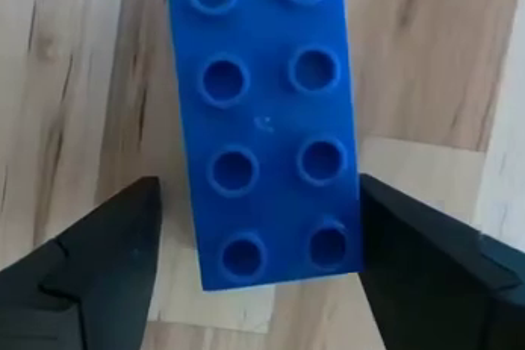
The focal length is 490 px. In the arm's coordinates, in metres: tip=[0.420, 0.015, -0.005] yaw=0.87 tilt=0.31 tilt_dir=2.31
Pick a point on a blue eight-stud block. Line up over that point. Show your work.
Blue eight-stud block: at (264, 109)
Going straight down, the gripper lands at: (258, 192)
Offset right in the picture ≈ -0.001 m
Offset up in the picture ≈ 0.020 m
Picture right, in the arm's axes = (cos(yaw), sin(yaw)) = (cos(0.87), sin(0.87)) = (0.645, 0.764)
Picture up, in the arm's axes = (-sin(yaw), cos(yaw)) = (-0.764, 0.645)
Move = offset right × picture right + offset up × picture up = -0.001 × (0.645, 0.764) + 0.020 × (-0.764, 0.645) = (-0.016, 0.012) m
Target = tip + move = (0.420, 0.015) + (-0.016, 0.012) = (0.404, 0.027) m
Distance to move = √((-0.016)² + 0.012²) = 0.02000 m
Lined up to begin with (within 0.02 m)? 0.02000 ≥ 0.02, so no
